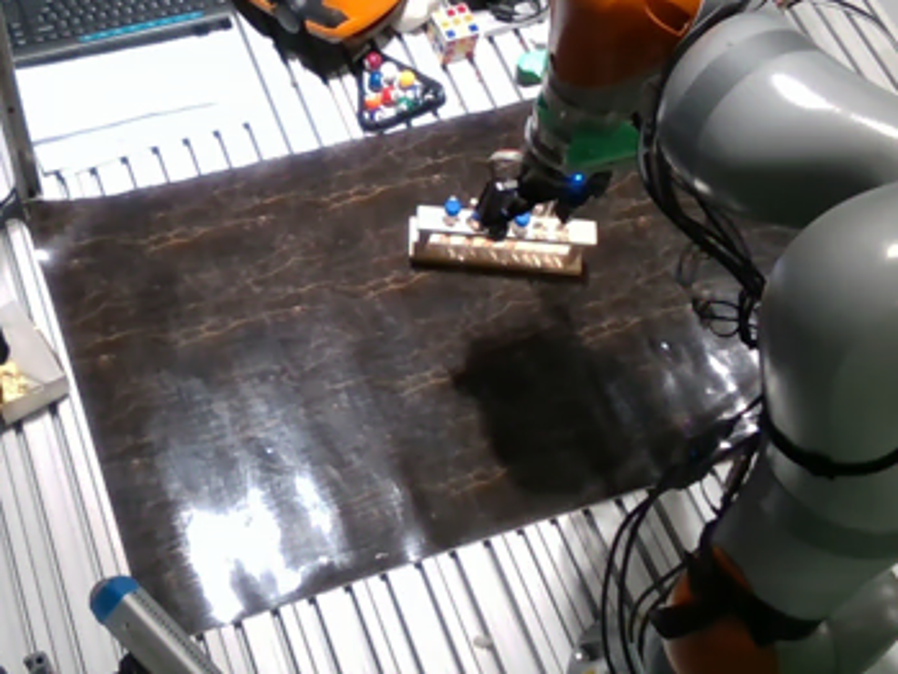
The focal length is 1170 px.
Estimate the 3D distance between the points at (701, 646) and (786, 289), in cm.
35.2
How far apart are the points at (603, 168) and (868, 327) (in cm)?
59.6
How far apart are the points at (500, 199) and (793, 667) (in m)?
0.552
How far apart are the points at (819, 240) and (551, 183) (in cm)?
49.6
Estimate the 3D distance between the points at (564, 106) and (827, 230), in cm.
40.7
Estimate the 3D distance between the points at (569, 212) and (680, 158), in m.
0.438
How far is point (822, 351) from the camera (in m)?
0.722
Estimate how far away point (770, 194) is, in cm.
84.3
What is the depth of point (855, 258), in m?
0.709
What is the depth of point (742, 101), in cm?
83.5
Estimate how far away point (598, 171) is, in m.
1.273
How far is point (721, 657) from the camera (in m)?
0.943
